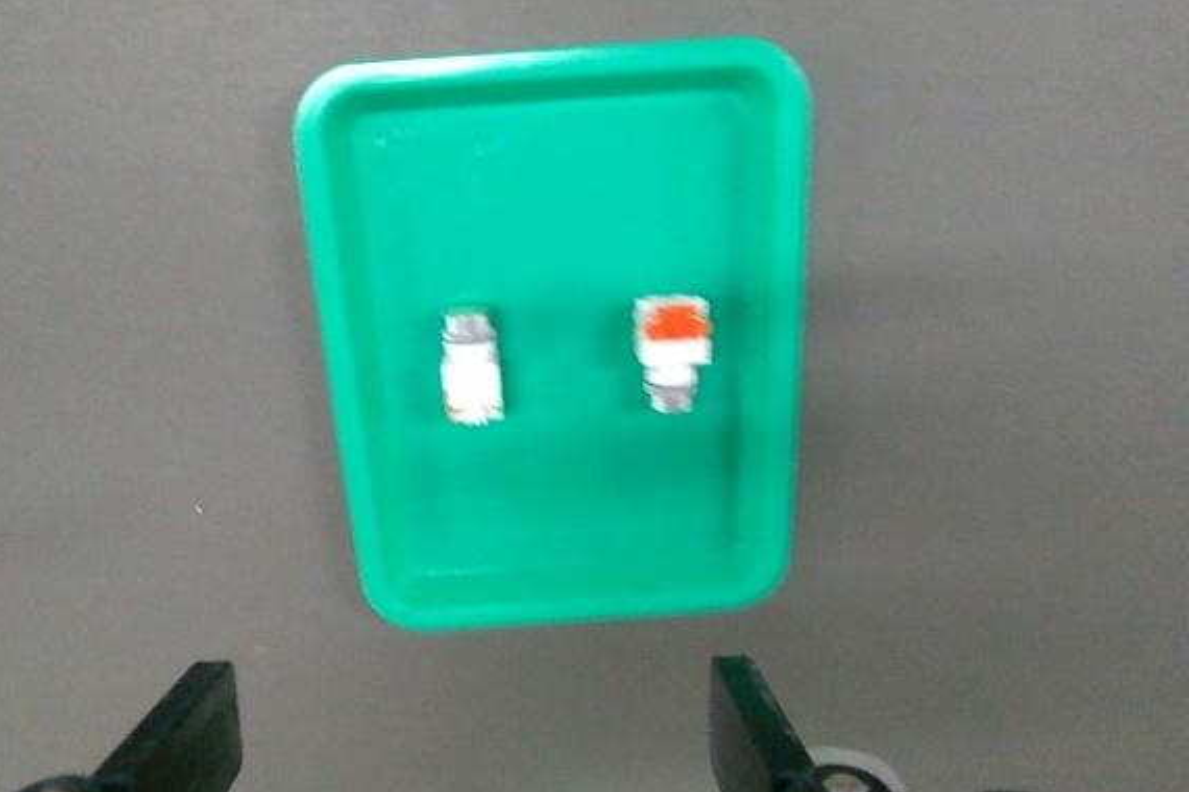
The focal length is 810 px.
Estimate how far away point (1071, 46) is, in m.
0.432
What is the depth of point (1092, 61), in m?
0.435
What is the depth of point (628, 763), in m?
0.585
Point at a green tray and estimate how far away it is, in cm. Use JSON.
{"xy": [547, 188], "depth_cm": 44.9}
